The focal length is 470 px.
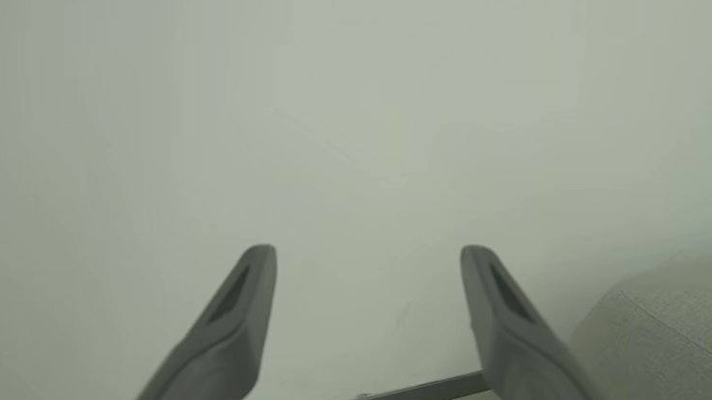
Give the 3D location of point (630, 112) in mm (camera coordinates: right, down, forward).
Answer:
(443, -141, 732)

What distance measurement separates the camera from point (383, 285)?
72.4 cm

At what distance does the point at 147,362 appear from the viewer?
2.178 ft

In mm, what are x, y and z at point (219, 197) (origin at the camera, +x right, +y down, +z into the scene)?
(-177, -2, 616)

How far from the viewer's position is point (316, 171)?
638 mm

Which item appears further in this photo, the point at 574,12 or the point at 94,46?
the point at 574,12

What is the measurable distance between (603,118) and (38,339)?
0.868 meters

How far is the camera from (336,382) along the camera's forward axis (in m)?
0.763

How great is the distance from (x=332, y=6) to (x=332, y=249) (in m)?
0.328

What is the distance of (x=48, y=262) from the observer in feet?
1.925

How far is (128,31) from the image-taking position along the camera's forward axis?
529 mm

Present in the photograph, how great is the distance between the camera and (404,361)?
78.6 cm

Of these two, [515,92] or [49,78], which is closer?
[49,78]

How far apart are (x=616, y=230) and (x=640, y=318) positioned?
36.4 cm

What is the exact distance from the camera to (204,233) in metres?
0.627

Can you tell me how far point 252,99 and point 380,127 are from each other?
172 mm

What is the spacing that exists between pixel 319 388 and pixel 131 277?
0.337 meters

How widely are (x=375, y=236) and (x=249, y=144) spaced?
0.226 metres

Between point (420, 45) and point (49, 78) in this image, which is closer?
point (49, 78)

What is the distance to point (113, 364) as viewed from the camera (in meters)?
0.652

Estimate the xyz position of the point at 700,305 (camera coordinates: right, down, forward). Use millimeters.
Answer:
(355, 109, 461)
